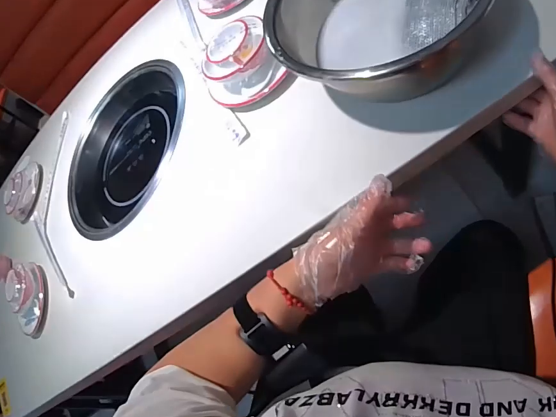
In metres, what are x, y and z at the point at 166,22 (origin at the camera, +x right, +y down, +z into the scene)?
(-0.271, -0.400, 0.795)

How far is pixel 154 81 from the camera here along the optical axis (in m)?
0.815

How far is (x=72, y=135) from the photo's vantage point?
87.2cm

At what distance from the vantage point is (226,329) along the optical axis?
39.4 cm

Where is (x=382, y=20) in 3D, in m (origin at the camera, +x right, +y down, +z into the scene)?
(0.127, -0.242, 0.453)

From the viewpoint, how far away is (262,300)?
1.305 ft

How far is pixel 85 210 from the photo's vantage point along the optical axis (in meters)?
0.838

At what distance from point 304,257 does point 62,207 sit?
0.658 m

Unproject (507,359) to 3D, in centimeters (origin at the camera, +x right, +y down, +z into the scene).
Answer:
(29.2, 21.3, 43.5)

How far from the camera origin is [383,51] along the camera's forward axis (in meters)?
0.438

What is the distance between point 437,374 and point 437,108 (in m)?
0.283

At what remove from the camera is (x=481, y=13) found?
295mm

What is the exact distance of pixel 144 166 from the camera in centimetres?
75.3

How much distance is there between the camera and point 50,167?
898 mm
